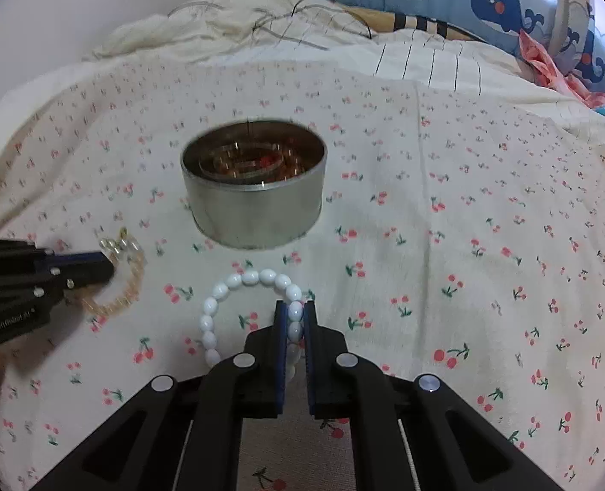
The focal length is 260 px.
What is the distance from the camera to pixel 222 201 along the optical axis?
0.452 feet

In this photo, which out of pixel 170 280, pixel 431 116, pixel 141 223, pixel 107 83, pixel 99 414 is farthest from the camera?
pixel 107 83

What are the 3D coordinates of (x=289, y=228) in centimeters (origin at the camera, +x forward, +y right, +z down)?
(16.1, -0.8, -1.0)

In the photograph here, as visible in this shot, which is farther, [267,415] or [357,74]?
[357,74]

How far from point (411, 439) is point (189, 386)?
6.9cm

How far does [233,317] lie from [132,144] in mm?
254

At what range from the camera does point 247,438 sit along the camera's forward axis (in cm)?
9.4

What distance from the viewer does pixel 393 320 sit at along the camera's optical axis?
4.97 inches

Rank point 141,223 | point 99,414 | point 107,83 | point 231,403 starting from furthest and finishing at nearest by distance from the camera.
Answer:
point 107,83 > point 141,223 > point 99,414 > point 231,403

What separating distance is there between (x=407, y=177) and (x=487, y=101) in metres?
0.319

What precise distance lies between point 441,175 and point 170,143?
0.266 metres

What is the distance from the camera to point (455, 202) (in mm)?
175

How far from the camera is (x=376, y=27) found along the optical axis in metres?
0.605

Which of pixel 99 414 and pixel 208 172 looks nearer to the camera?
pixel 99 414

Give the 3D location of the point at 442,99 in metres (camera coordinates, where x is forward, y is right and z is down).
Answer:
(0.299, 0.203, -0.211)

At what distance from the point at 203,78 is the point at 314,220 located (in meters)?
0.428

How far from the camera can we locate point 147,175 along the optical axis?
0.681 ft

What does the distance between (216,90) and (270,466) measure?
429mm

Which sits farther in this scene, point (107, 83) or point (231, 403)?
point (107, 83)

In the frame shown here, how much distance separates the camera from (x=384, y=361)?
11.4 centimetres

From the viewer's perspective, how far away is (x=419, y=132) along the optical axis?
247 millimetres

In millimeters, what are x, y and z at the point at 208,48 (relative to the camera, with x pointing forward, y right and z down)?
(530, -250, -535)

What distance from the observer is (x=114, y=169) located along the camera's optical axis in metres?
0.226
